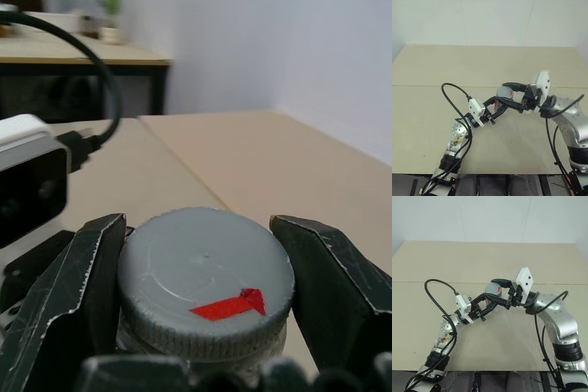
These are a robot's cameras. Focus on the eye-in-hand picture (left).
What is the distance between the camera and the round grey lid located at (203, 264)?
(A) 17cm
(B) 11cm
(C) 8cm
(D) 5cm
C
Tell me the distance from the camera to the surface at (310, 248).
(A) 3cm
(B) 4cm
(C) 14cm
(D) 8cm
D
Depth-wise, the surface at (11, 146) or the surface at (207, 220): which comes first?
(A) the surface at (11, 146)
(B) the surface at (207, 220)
B
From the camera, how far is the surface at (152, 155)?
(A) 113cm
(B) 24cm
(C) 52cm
C
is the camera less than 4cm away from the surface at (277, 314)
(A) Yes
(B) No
B
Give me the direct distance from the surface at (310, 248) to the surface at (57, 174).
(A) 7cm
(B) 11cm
B
